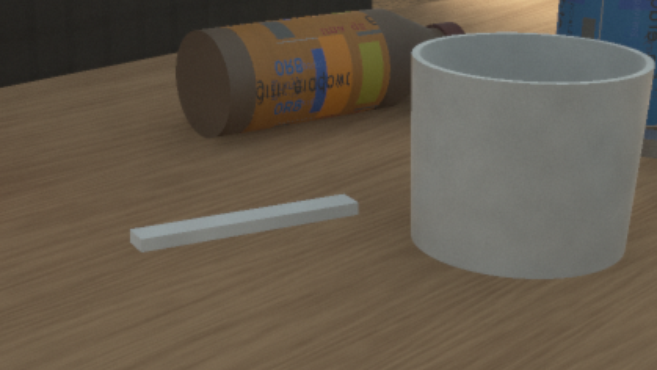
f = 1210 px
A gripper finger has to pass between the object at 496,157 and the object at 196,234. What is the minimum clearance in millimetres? 25 millimeters
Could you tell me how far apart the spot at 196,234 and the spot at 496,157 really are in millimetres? 122 millimeters
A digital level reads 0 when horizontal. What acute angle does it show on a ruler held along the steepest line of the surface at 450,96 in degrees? 88°
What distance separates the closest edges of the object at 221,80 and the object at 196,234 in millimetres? 98 millimeters
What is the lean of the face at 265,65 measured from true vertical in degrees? 26°
